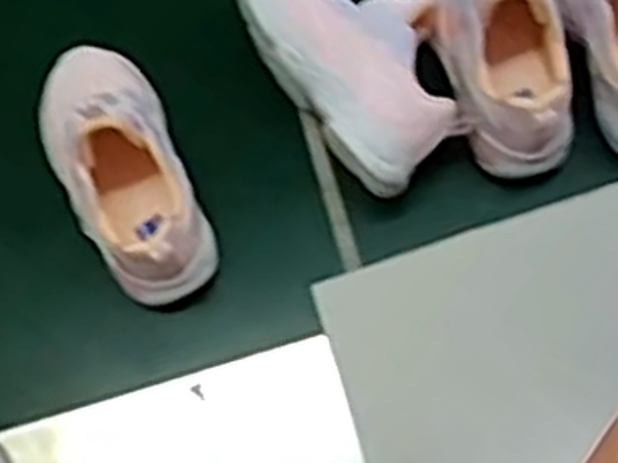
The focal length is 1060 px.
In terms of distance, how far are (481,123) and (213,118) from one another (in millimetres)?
196

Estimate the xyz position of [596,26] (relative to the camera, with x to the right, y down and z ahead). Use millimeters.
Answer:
(185, -132, 673)

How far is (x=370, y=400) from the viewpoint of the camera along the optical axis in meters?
0.629

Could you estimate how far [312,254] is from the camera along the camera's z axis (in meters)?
0.724

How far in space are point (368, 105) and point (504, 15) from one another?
103 millimetres

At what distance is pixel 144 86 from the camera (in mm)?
741

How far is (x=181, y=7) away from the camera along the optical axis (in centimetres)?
83.1

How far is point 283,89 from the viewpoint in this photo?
753mm

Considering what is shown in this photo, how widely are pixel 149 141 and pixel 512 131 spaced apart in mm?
231

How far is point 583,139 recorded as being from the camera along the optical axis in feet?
2.353

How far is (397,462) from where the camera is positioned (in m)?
0.621

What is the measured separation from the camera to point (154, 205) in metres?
0.695

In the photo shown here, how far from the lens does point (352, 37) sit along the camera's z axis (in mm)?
689

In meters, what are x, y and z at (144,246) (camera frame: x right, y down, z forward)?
(-0.099, 0.009, 0.654)

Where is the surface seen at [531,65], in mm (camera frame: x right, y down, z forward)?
(150, -111, 703)
